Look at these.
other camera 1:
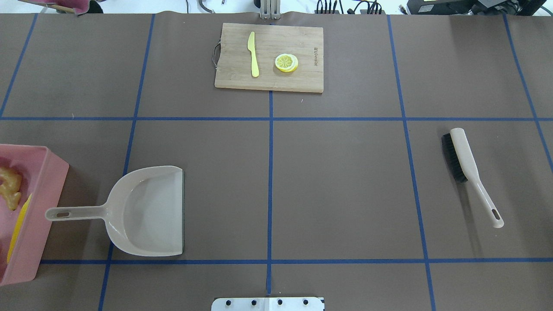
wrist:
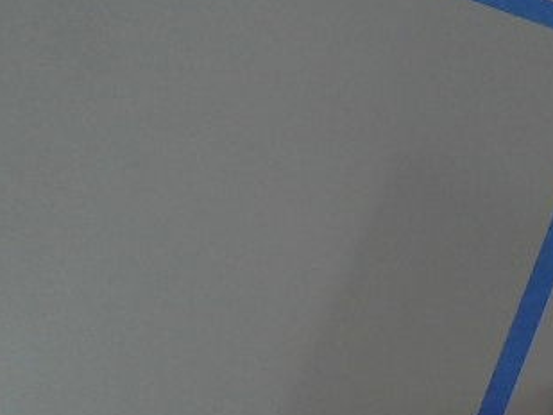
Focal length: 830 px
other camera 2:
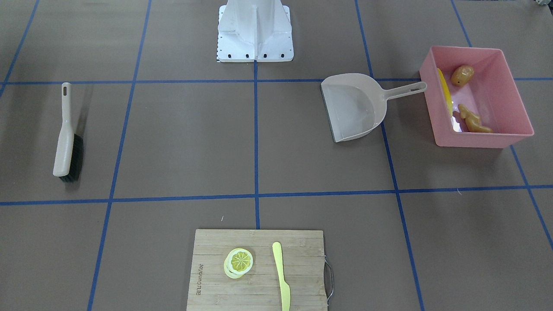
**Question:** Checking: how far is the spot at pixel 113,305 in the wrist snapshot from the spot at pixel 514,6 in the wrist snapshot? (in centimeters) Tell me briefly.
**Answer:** Approximately 19.8 cm.

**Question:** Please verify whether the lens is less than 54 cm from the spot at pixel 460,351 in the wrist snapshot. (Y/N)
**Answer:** Y.

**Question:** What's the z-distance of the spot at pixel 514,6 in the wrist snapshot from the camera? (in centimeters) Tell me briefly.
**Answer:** Estimated at 32.7 cm.

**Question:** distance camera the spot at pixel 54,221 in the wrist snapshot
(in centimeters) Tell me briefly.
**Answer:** 34.0 cm, roughly.

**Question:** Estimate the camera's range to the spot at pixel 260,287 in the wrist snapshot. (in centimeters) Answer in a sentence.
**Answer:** It's 33.5 cm away.

